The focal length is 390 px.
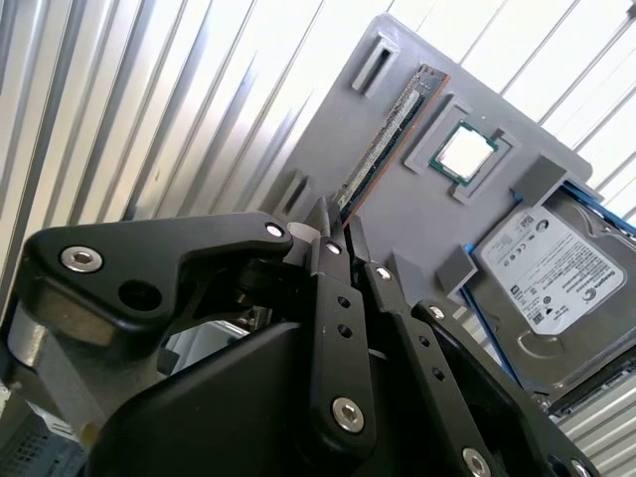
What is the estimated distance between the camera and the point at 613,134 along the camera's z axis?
11.56 inches

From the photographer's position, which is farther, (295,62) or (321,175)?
(321,175)

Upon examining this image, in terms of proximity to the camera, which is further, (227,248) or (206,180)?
(206,180)

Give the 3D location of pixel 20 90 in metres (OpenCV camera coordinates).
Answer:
(-0.224, -0.111, 0.294)

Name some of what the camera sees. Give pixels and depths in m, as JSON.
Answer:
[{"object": "processor chip", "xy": [464, 154], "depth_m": 0.286}, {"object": "grey tray", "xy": [402, 225], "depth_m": 0.327}, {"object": "ram", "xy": [384, 150], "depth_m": 0.140}]

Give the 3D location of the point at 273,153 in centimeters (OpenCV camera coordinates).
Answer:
(-3.4, -6.6, 30.8)

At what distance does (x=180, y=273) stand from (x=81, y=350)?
0.85 inches

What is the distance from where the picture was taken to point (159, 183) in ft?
1.060

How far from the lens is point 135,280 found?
0.221ft

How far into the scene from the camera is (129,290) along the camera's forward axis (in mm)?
67

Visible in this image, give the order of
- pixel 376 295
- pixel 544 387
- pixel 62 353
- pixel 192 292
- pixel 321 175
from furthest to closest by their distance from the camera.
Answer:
pixel 321 175, pixel 544 387, pixel 376 295, pixel 192 292, pixel 62 353

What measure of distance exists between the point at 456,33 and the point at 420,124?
0.063m

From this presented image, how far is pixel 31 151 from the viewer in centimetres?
31.6

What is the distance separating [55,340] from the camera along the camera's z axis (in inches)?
2.50

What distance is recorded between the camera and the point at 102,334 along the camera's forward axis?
61mm

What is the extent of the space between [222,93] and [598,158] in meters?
0.292

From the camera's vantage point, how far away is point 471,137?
11.03 inches

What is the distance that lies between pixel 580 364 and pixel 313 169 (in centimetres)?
21.2
